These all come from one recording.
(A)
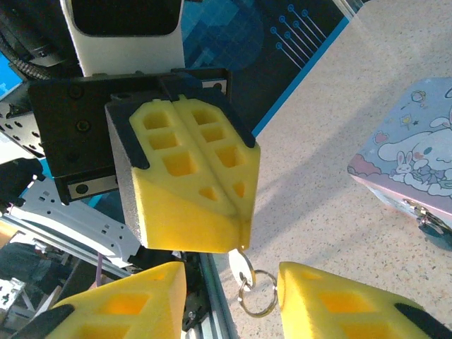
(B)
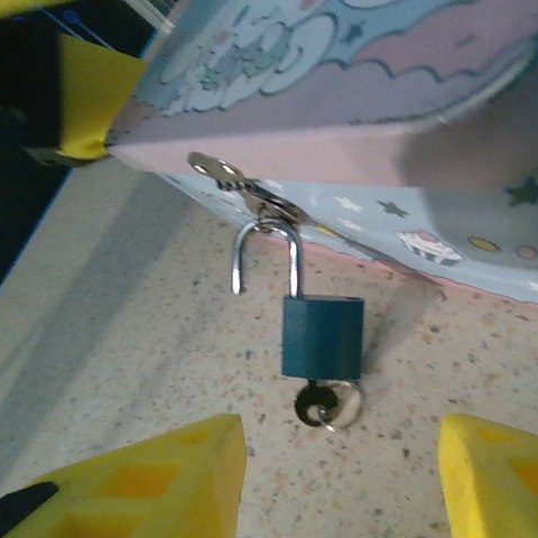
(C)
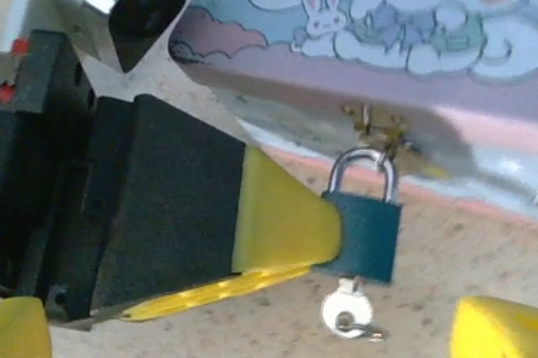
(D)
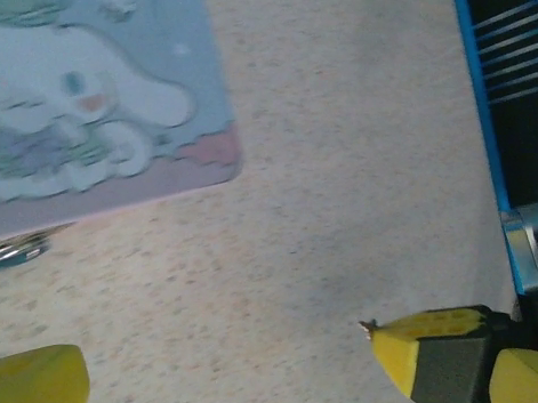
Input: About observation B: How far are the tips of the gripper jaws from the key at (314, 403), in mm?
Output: 42 mm, roughly.
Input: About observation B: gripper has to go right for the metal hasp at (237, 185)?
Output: No.
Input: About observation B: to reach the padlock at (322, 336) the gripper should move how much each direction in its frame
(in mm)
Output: Shift 5 mm to the left, 1 mm up and 35 mm forward.
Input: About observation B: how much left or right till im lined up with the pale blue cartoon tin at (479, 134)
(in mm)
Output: I'd say 17 mm to the right.
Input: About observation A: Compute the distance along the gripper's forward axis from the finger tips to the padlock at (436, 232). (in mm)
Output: The padlock at (436, 232): 125 mm.
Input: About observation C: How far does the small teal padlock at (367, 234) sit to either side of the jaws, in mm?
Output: Estimate: 35 mm to the right.
